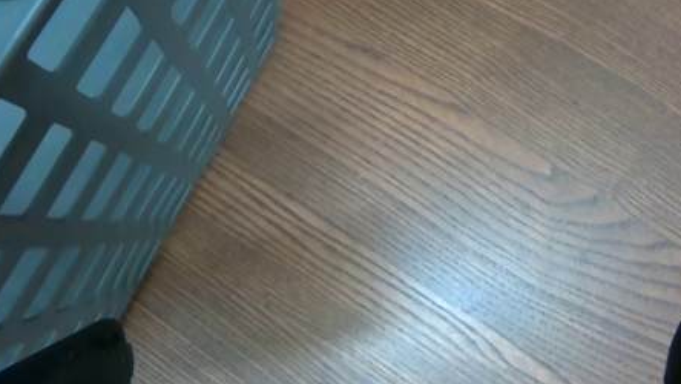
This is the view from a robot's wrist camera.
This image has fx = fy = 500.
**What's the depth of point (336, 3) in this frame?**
14.3 inches

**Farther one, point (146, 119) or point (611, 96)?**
point (611, 96)

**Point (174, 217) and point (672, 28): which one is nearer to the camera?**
point (174, 217)

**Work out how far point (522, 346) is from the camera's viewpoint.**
13.1 inches

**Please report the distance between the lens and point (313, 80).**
14.0 inches

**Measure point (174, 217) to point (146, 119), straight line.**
5.5 inches

